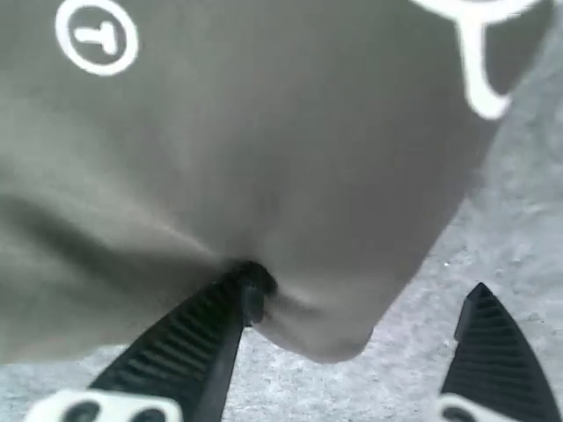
1. From this vantage point, how far off is the point at column 80, row 404?
73mm
2. The point at column 409, row 117 and the point at column 281, row 232: which is further from the camera?
the point at column 281, row 232
3. Of the point at column 274, row 282 and the point at column 549, row 365, which lies nearer to the camera?
the point at column 274, row 282
4. What's the camera depth reading for the point at column 238, row 299?
115mm
5. i need the depth for the point at column 79, row 212
123mm
